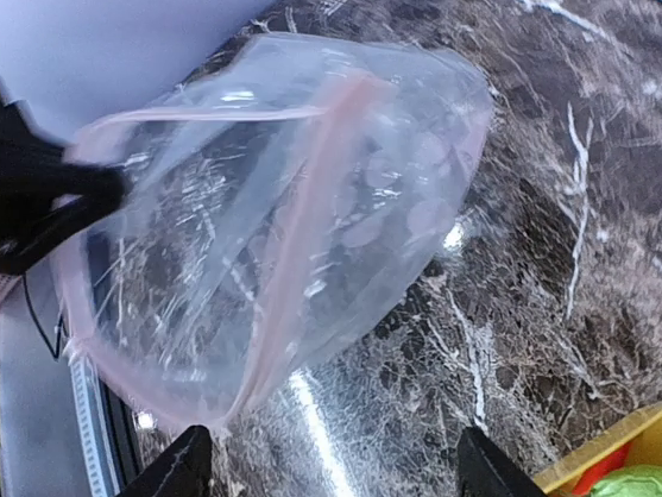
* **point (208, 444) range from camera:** 3.7 inches
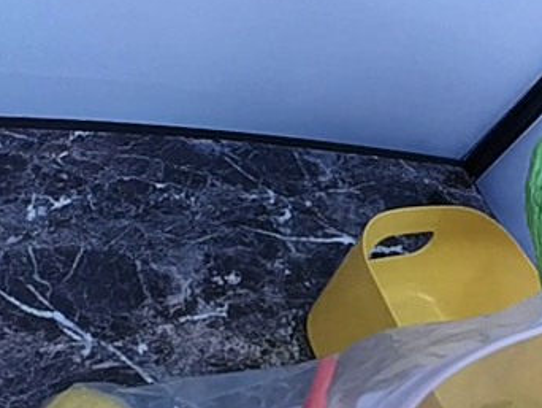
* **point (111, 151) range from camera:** 19.4 inches
